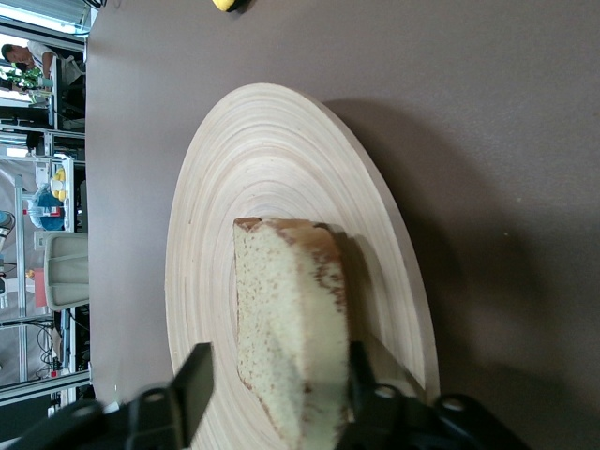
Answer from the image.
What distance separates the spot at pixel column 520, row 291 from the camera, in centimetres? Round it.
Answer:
14 centimetres
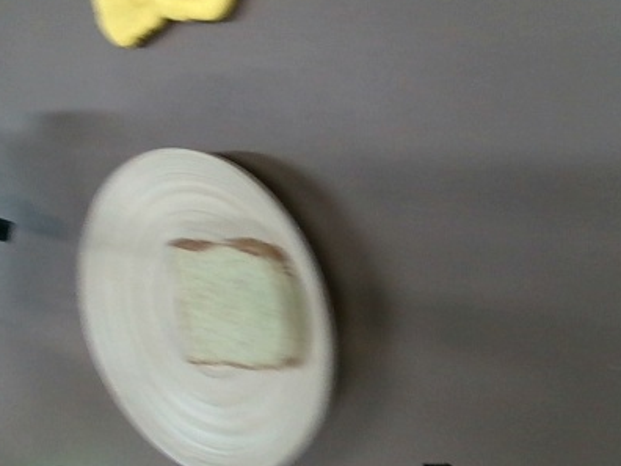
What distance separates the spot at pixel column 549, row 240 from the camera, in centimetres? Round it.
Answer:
40 centimetres
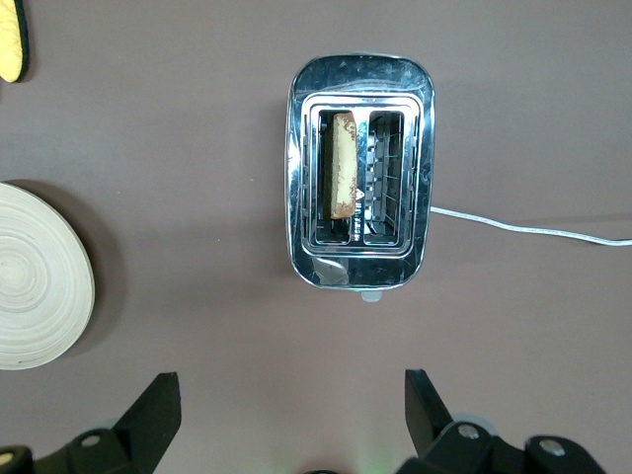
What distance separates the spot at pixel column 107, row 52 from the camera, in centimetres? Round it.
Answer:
55 centimetres
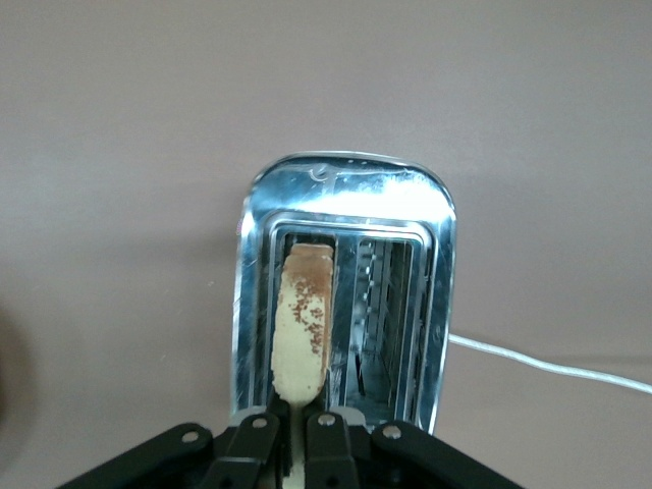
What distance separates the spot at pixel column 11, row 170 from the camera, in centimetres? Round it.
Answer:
45 centimetres
